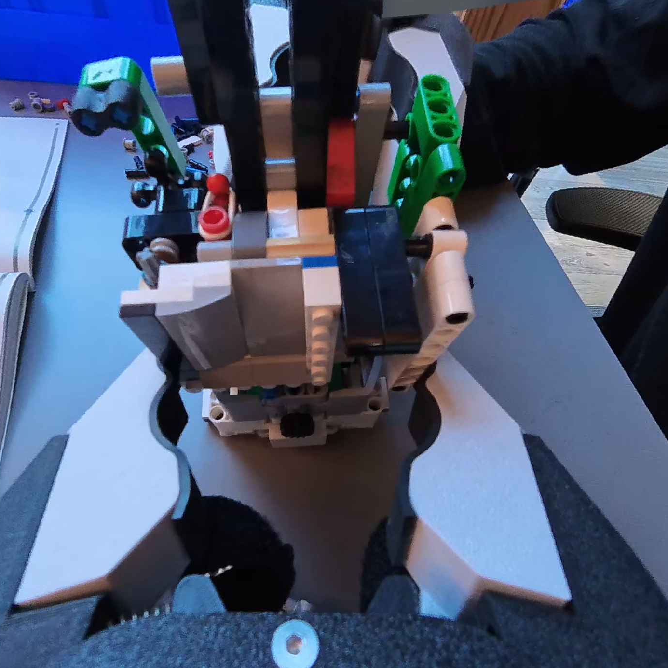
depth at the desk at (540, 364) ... 24.9 cm
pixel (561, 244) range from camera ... 169.1 cm
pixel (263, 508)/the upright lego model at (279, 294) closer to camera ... the upright lego model at (279, 294)
